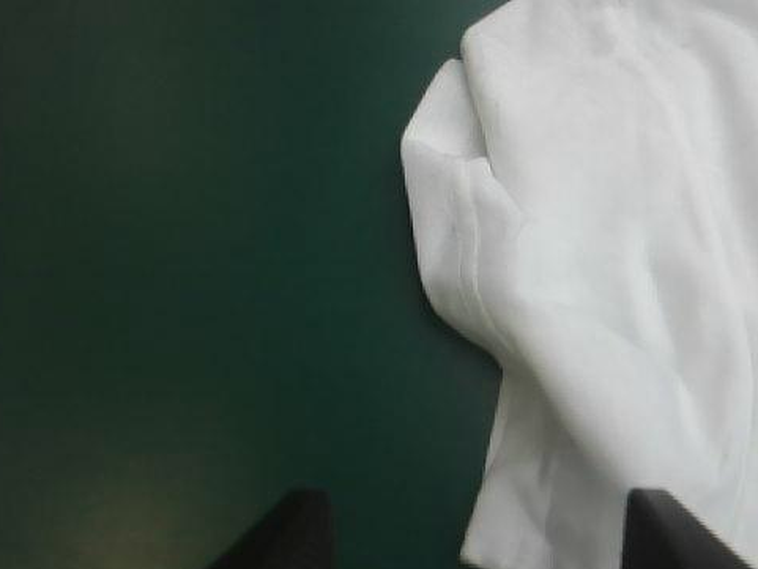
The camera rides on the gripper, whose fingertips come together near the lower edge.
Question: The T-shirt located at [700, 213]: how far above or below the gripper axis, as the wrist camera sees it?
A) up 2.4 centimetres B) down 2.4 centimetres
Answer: A

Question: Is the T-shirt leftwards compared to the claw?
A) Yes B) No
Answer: B

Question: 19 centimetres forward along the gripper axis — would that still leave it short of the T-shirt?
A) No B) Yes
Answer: A

